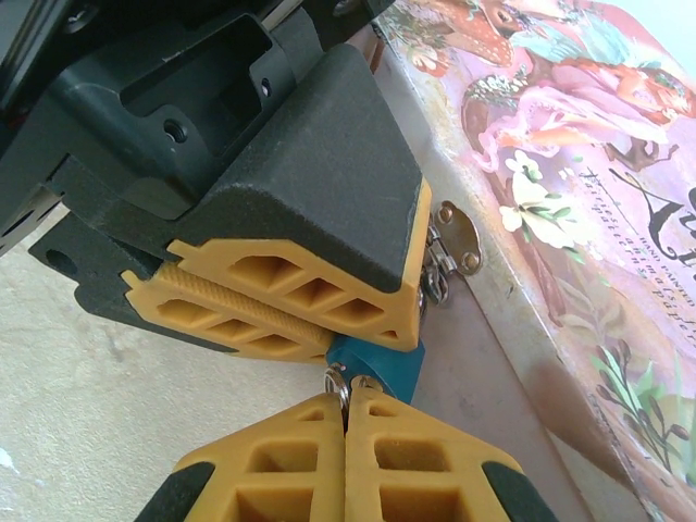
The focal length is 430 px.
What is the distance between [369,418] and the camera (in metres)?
0.078

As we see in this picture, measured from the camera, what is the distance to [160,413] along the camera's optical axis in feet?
0.482

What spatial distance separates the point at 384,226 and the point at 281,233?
0.023m

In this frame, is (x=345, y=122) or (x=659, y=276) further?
(x=659, y=276)

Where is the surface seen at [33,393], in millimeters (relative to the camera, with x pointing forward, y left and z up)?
(139, 102, -44)

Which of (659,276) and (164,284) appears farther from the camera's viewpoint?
(659,276)

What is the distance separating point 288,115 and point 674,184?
16.7cm

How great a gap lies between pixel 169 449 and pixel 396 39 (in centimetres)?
16.5

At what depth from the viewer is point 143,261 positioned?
7.5 cm

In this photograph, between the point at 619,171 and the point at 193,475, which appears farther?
the point at 619,171

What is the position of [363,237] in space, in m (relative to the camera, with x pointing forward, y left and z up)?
(0.073, -0.003, 0.004)

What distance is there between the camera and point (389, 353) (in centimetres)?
10.2

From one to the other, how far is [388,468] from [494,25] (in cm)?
19.1

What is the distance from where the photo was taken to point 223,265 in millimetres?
71

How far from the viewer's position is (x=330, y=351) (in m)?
0.100

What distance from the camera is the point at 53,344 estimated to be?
14.7 cm

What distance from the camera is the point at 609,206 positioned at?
0.146 metres
